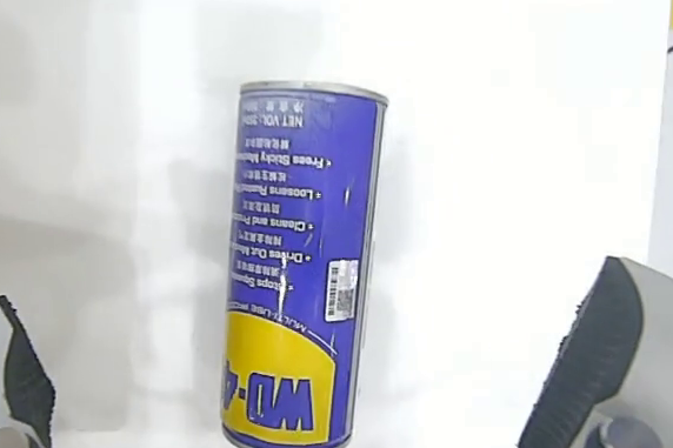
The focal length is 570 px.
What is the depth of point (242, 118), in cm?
24.5
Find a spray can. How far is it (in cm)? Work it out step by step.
Position in the image: (295, 278)
Edges: (228, 292), (364, 306)
Size in pixels = sqrt((364 - 228)**2 + (306 - 292)**2) = 137 px
True size ~ 6.0 cm
Distance from the camera = focal length * true size / size in pixels = 570 * 6.0 / 137 = 25.0 cm
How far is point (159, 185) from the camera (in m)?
0.30
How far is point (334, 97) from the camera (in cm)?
22.9
